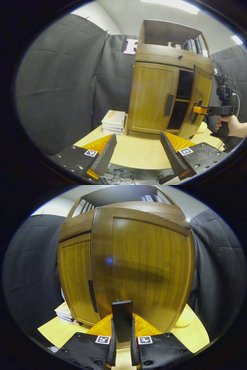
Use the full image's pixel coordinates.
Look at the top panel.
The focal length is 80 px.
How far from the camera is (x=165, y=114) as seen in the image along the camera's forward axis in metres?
0.453

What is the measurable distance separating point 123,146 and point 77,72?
93.5 centimetres

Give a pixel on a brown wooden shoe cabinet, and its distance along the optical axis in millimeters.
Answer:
(168, 60), 441 millimeters

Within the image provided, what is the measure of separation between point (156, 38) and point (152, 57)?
0.593 metres

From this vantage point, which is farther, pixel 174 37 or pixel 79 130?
pixel 79 130

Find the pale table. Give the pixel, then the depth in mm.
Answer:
[137,151], 431 mm

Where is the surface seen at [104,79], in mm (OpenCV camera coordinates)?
(-279, -219, 1175)

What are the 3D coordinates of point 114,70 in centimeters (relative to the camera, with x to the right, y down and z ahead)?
(-13.1, -35.7, 114.1)

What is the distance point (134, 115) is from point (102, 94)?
2.519 ft

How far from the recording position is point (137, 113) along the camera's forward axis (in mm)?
552

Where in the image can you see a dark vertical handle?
(170,105)

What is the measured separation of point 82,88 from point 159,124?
3.054 ft

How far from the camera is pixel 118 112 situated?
86.0 centimetres

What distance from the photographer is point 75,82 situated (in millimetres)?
814

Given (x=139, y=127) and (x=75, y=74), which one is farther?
(x=75, y=74)

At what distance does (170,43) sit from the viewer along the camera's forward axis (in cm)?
58.4

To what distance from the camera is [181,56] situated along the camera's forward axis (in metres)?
0.397

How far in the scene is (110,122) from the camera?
62.7 centimetres

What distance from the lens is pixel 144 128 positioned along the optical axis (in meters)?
0.550
